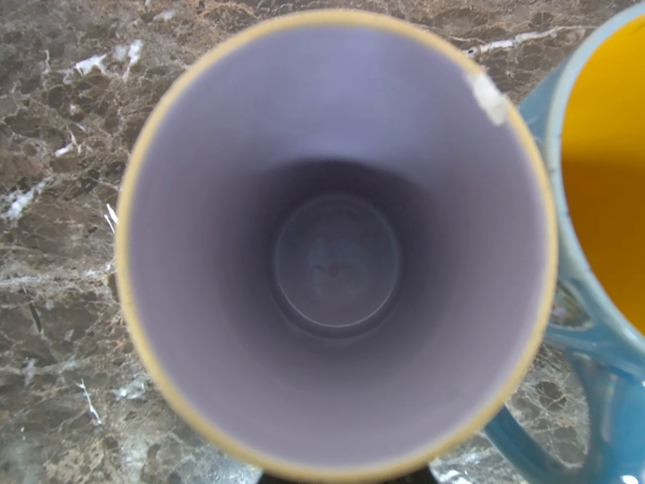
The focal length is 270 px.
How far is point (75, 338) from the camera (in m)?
0.157
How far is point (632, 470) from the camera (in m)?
0.064
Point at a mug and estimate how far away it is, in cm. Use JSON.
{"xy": [335, 238], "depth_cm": 15.5}
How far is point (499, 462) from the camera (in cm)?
15.9
